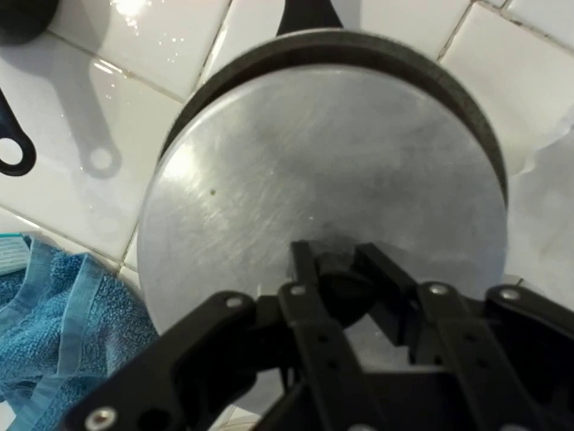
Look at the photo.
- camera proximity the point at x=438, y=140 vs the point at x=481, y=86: point at x=438, y=140
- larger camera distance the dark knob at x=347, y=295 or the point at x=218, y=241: point at x=218, y=241
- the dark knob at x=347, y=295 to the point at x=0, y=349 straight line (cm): 20.5
